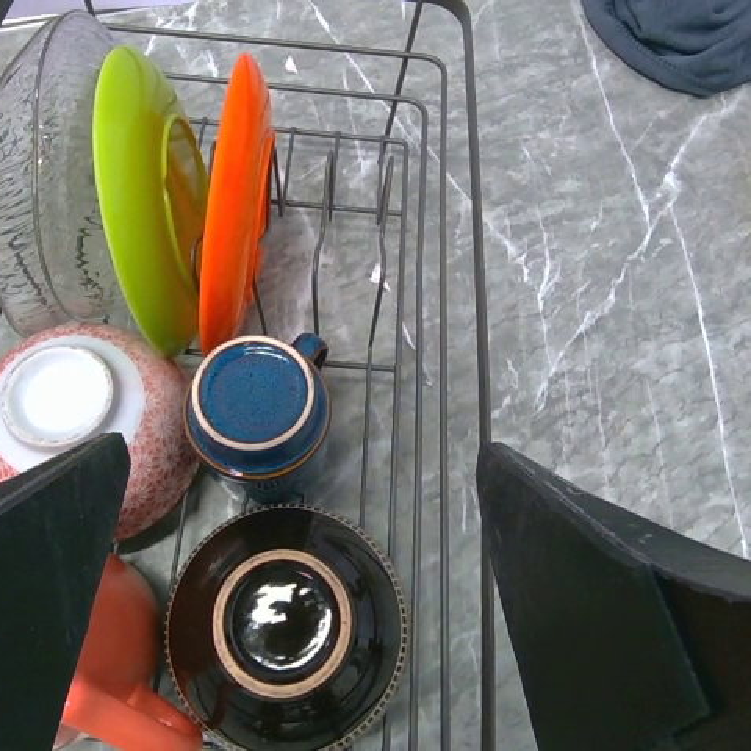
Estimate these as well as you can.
Question: Would a gripper starting at the left edge of the image have less or more risk of hitting the lime green plate at (147,188) than one at the right edge?
A) more
B) less
Answer: A)

Question: If the robot shifts sideways to the camera's left, does it go toward or away from the thin orange plate at (237,196)?
A) toward
B) away from
Answer: A)

